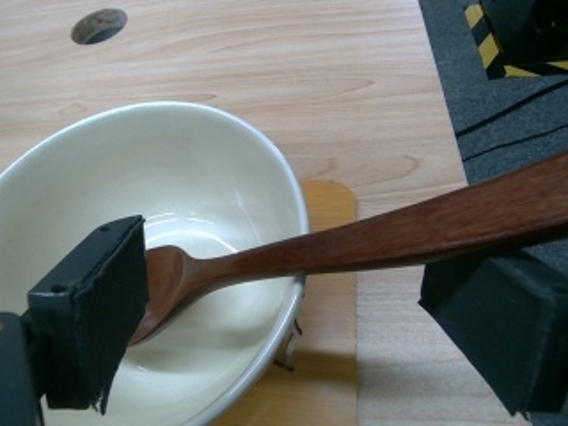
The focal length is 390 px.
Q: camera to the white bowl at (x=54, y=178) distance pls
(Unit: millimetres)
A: 145 mm
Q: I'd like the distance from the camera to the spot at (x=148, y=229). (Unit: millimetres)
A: 175 mm
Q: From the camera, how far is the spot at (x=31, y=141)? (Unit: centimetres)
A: 24 cm
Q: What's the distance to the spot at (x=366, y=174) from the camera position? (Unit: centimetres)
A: 20 cm
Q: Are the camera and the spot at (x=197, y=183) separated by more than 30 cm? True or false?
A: false
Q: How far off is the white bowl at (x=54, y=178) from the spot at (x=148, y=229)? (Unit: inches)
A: 2 in
